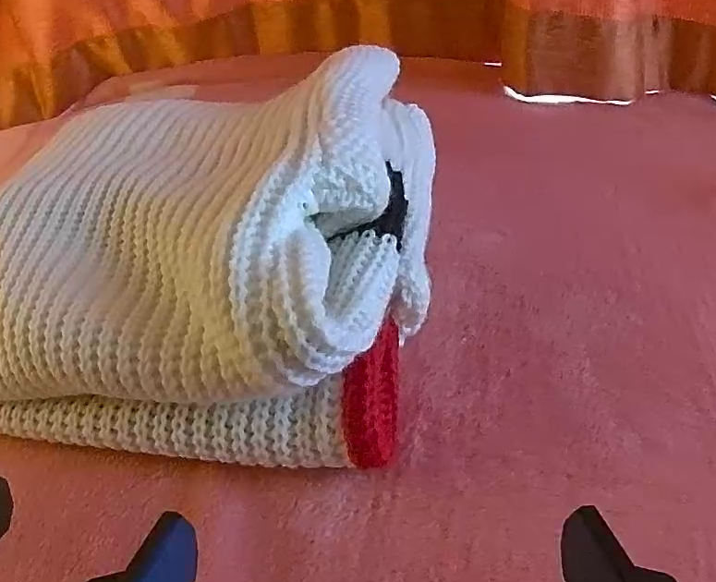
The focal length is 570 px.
Nearer to camera: the point at (x=663, y=506), or the point at (x=652, y=170)? Tell me briefly.
Going with the point at (x=663, y=506).

Is the point at (x=491, y=133) at less than 200 millimetres from the camera? (yes/no)
No

The point at (x=193, y=51) vs the point at (x=213, y=177): is the first one nearer the camera? (yes/no)
No

What depth does the camera see the point at (x=363, y=414) at? Tell me briefly.
Roughly 169 millimetres from the viewpoint.

Let me know the depth of the point at (x=413, y=444). Tell me briefly.
Around 187 millimetres.

Please give distance of the point at (x=363, y=414) from the point at (x=213, y=177). Tell me briefly.
~92 millimetres

